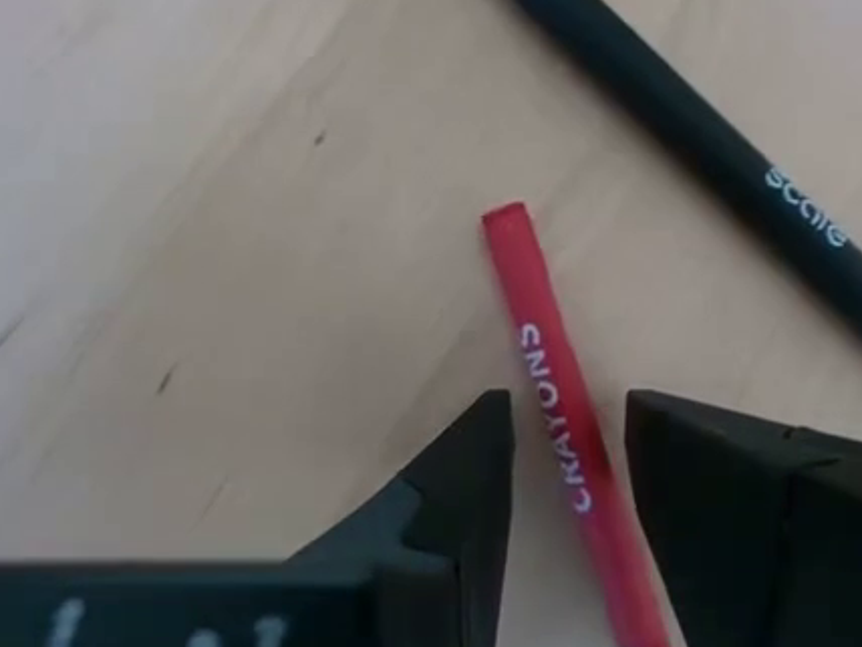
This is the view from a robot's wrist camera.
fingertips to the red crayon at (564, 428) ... 0.004 metres
